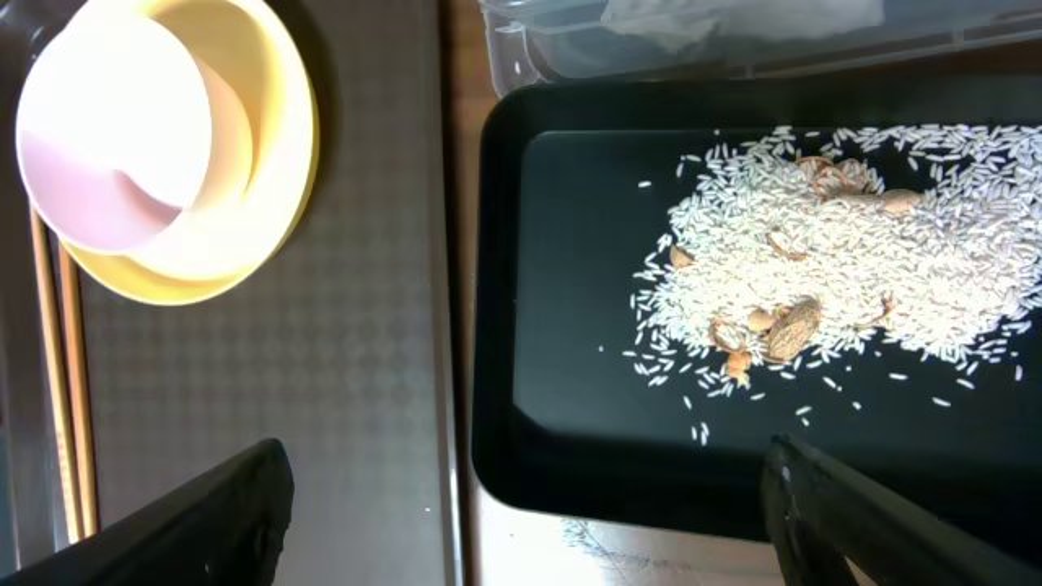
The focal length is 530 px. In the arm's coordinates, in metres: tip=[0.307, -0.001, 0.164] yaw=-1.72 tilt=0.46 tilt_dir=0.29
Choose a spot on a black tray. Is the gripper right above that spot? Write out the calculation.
Black tray: at (588, 453)
Where the gripper would land: (589, 357)
Offset right in the picture ≈ -0.001 m
Offset up in the picture ≈ -0.049 m
Picture right, in the arm's axes = (cos(yaw), sin(yaw)) = (cos(-1.72), sin(-1.72)) = (-0.149, -0.989)
Picture up, in the arm's axes = (-sin(yaw), cos(yaw)) = (0.989, -0.149)
Move = offset right * picture right + offset up * picture up = -0.001 * (-0.149, -0.989) + (-0.049) * (0.989, -0.149) = (-0.048, 0.008) m
Target = tip + move = (0.307, -0.001) + (-0.048, 0.008) = (0.259, 0.007) m
Length of the move = sqrt((-0.048)^2 + 0.008^2) = 0.049 m
Lined up (within 0.02 m)? 0.049 >= 0.02, so no
